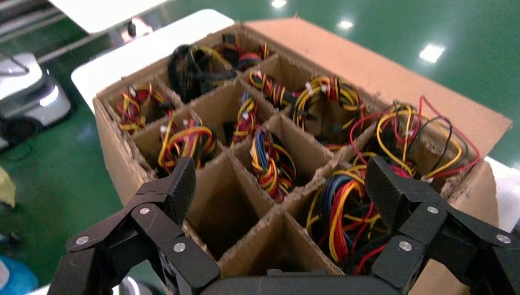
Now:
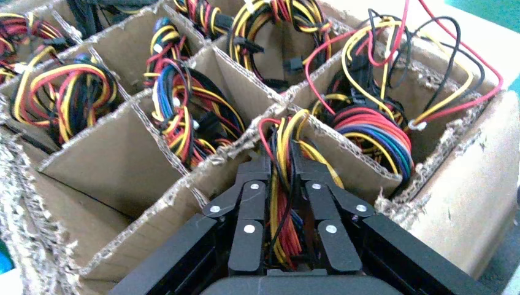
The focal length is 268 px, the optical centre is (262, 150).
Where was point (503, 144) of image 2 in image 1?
[482, 195]
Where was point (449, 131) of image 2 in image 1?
[447, 184]
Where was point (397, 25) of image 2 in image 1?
[413, 113]
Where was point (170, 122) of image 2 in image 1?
[266, 171]
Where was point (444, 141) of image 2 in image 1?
[444, 191]
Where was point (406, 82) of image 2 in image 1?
[418, 148]
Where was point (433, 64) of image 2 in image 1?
[436, 138]
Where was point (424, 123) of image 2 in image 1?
[432, 178]
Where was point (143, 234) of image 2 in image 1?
[250, 243]
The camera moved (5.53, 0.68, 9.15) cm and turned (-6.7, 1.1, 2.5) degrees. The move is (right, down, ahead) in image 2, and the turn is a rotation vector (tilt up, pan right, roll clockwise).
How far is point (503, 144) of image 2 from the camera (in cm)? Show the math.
Match in image 1: (482, 195)
Lens distortion: small
Corrected for the turn = (482, 195) rotated by (6.7, -1.1, -2.5) degrees = (472, 154)
Parallax in x = 472 − 503 = -31 px
Pixels from centre = 472 − 262 = 210 px
Depth = (focal length × move right − pixels from centre × move ahead) / parallax = (268 × 5.53 − 210 × 9.15) / (-31) = (1482.04 − 1921.5) / (-31) = -439.46 / (-31) = 14.2 cm
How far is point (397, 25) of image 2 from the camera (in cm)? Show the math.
Match in image 1: (413, 113)
Lens distortion: small
Corrected for the turn = (413, 113) rotated by (6.7, -1.1, -2.5) degrees = (407, 74)
Parallax in y = 74 − 25 = 49 px
Pixels from centre = 74 − 150 = -76 px
Depth = (focal length × move down − pixels from centre × move ahead) / parallax = (268 × 0.68 − (-76) × 9.15) / 49 = (182.24 − (-695.4)) / 49 = 877.64 / 49 = 17.9 cm
